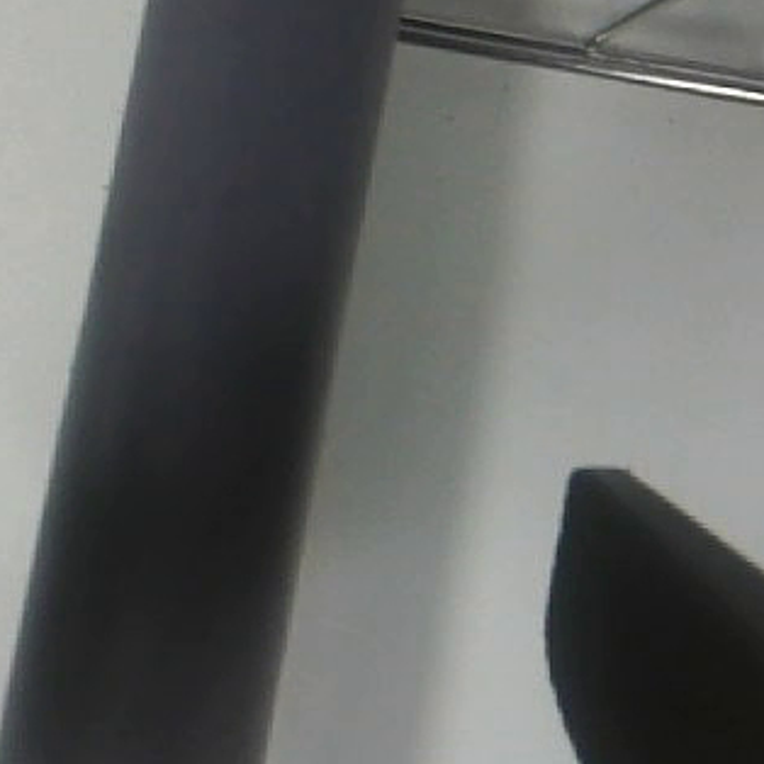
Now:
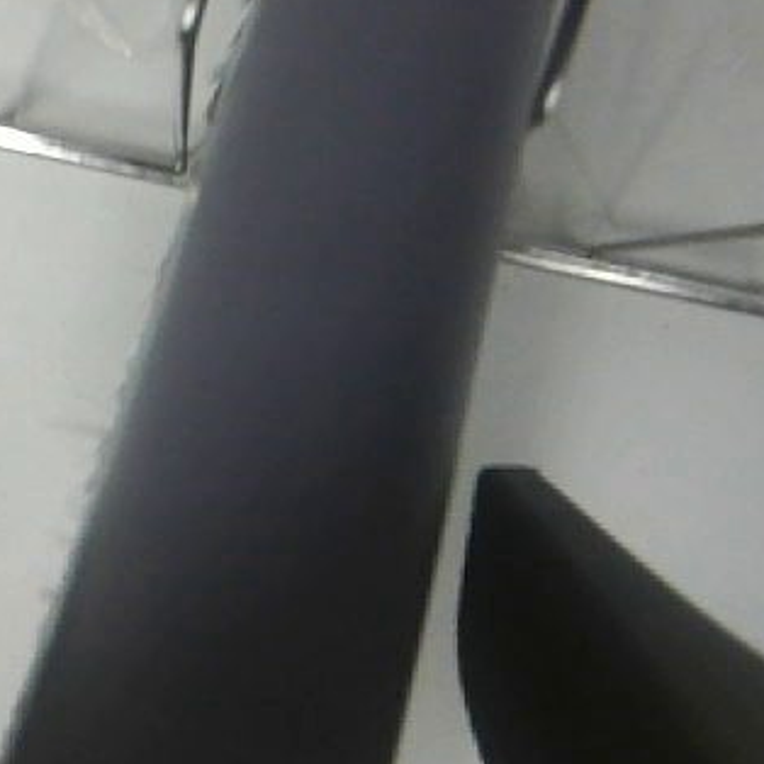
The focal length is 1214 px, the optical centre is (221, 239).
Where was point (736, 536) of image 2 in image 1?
[742, 329]
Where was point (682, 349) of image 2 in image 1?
[686, 143]
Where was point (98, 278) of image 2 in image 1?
[104, 93]
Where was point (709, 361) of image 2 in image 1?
[713, 155]
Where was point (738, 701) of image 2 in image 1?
on the gripper
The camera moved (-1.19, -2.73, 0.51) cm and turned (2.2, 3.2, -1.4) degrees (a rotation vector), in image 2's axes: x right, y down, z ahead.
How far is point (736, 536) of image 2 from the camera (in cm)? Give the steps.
Same point in image 1: (742, 329)
Lens distortion: small
With the camera's turn undone = (742, 329) rotated by (-2.2, -3.2, 1.4) degrees = (662, 385)
Disparity in y = 385 − 536 = -151 px
Pixels from centre = 385 − 239 = 146 px
Depth = (focal length × move down − pixels from centre × move ahead) ÷ disparity = (1214 × (-2.73) − 146 × 0.51) ÷ (-151) = (-3314.22 − 74.46) ÷ (-151) = -3388.68 ÷ (-151) = 22.4 cm
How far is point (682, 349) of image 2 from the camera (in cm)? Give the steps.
Same point in image 1: (686, 143)
Lens distortion: small
With the camera's turn undone = (686, 143) rotated by (-2.2, -3.2, 1.4) degrees = (611, 202)
Disparity in y = 202 − 349 = -147 px
Pixels from centre = 202 − 239 = -37 px
Depth = (focal length × move down − pixels from centre × move ahead) ÷ disparity = (1214 × (-2.73) − (-37) × 0.51) ÷ (-147) = (-3314.22 − (-18.87)) ÷ (-147) = -3295.35 ÷ (-147) = 22.4 cm
